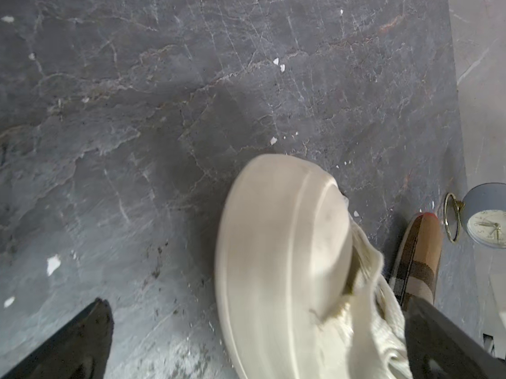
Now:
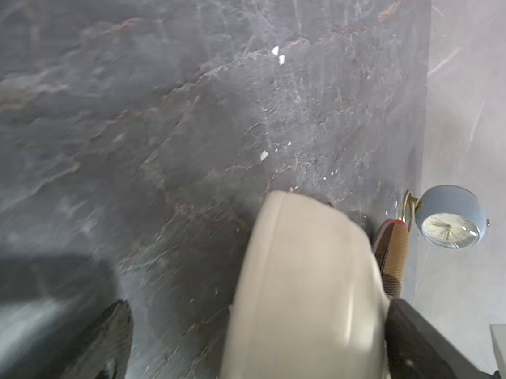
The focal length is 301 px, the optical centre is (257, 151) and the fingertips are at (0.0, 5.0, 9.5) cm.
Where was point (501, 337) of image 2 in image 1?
[495, 281]
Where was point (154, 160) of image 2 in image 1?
[187, 135]
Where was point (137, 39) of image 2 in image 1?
[172, 57]
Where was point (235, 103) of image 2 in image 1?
[244, 99]
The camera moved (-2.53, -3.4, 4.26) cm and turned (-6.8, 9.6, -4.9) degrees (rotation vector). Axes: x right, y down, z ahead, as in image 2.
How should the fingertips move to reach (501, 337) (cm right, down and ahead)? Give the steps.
Match in image 1: (495, 281)
Lens distortion: small
Corrected for the turn = (495, 281) rotated by (6.8, -9.6, 4.9) degrees = (406, 245)
Disparity in x = 406 - 501 = -95 px
Pixels from centre = 406 - 257 = 149 px
Depth = (focal length * move right - pixels from centre * move ahead) / disparity = (301 * (-2.53) - 149 * 4.26) / (-95) = (-761.53 - 634.74) / (-95) = -1396.27 / (-95) = 14.7 cm
Right of the camera ≈ 11.9 cm
Down from the camera ≈ 8.6 cm
From the fingertips = (right, down, depth) - fingertips = (11.9, 8.6, 14.7) - (0.0, 5.0, 9.5) = (11.9, 3.6, 5.2) cm
Would the fingertips close on that exact spot? no
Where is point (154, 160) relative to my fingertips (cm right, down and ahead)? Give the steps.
Match in image 1: (187, 135)
Lens distortion: small
Corrected for the turn = (187, 135) rotated by (6.8, -9.6, 4.9) degrees = (133, 88)
Disparity in y = 88 - 160 = -72 px
Pixels from centre = 88 - 151 = -63 px
Depth = (focal length * move down - pixels from centre * move ahead) / disparity = (301 * (-3.4) - (-63) * 4.26) / (-72) = (-1023.4 - (-268.38)) / (-72) = -755.02 / (-72) = 10.5 cm
Right of the camera = (x - centre x) * depth / focal length = (154 - 257) * 10.5 / 301 = -3.6 cm
Down from the camera = (y - centre y) * depth / focal length = (160 - 151) * 10.5 / 301 = 0.3 cm
From the fingertips = (right, down, depth) - fingertips = (-3.6, 0.3, 10.5) - (0.0, 5.0, 9.5) = (-3.6, -4.7, 1.0) cm
Would the fingertips close on that exact spot? no
